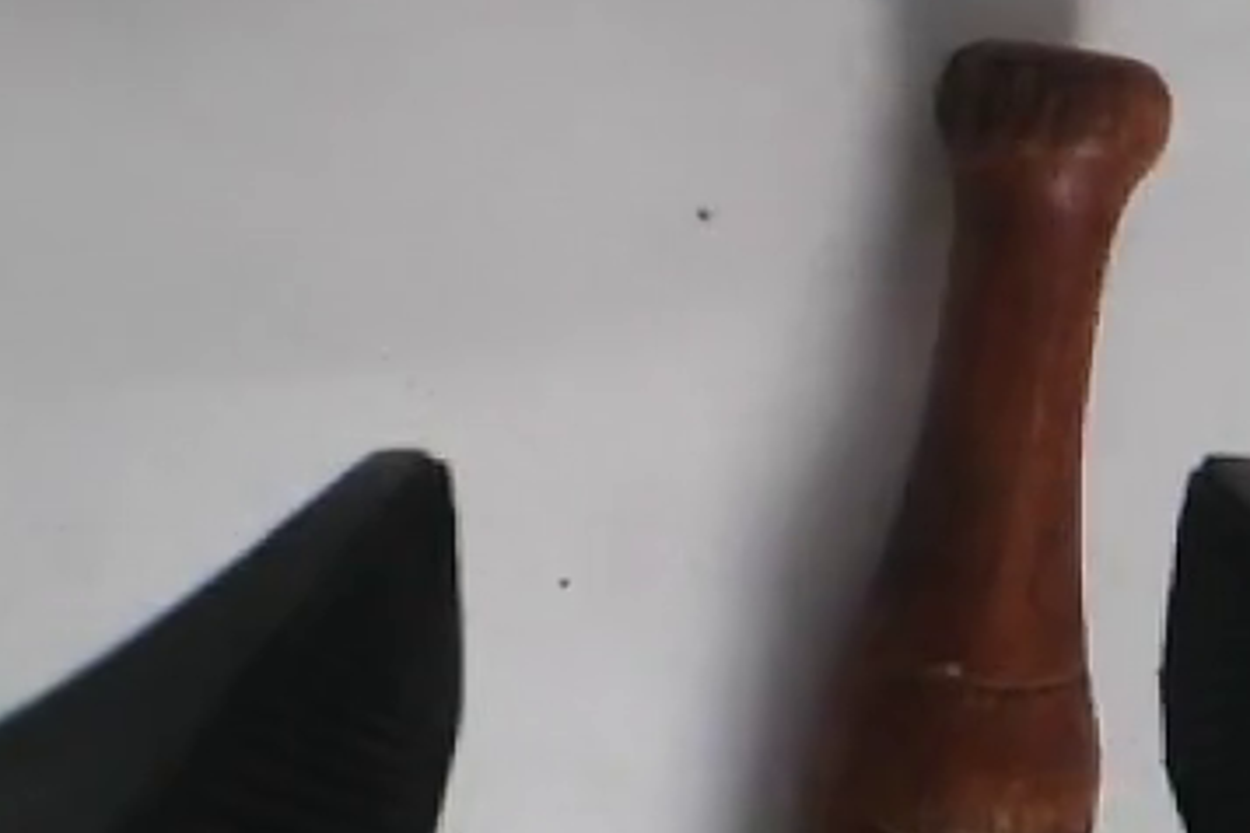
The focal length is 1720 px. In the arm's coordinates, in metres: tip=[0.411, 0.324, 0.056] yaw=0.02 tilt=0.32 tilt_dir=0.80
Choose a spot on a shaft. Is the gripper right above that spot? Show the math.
Shaft: pixel (996, 603)
Spot straight below the gripper: (651, 413)
Offset right in the image ≈ 0.031 m
Offset up in the image ≈ -0.013 m
Image right, in the arm's axes = (cos(yaw), sin(yaw)) = (cos(0.02), sin(0.02)) = (1.000, 0.020)
Image up, in the arm's axes = (-sin(yaw), cos(yaw)) = (-0.020, 1.000)
Move = offset right * image right + offset up * image up = 0.031 * (1.000, 0.020) + (-0.013) * (-0.020, 1.000) = (0.031, -0.012) m
New position = tip + move = (0.411, 0.324) + (0.031, -0.012) = (0.442, 0.312) m
Distance to move = sqrt(0.031^2 + (-0.012)^2) = 0.033 m
Lined up (within 0.02 m)? 0.033 >= 0.02, so no
